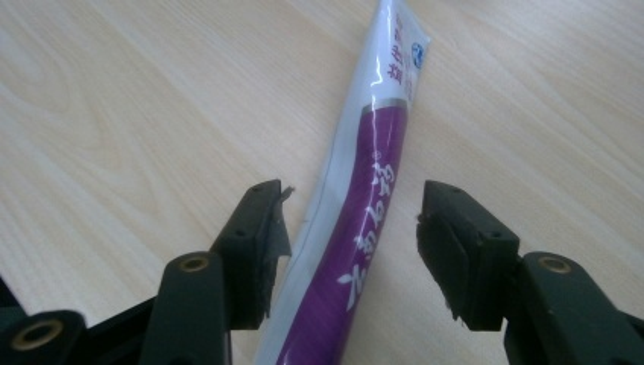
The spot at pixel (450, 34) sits 0.183 m from the camera.
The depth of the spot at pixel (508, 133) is 0.164 m.
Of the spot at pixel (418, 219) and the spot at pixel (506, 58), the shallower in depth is the spot at pixel (418, 219).
